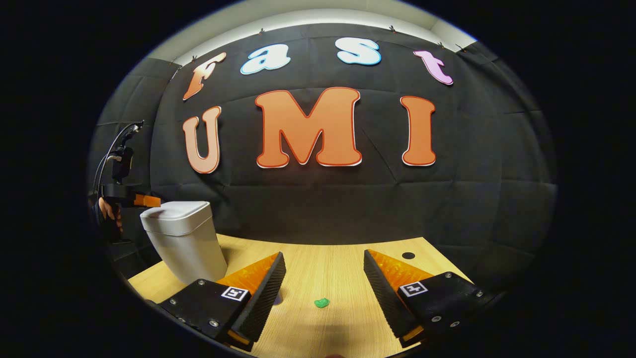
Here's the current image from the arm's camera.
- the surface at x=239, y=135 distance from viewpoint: 55.5 centimetres.
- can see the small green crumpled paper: Yes.
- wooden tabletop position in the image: x=318, y=258
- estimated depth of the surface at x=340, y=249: 60.6 centimetres.
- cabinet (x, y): Can't see any cabinet.
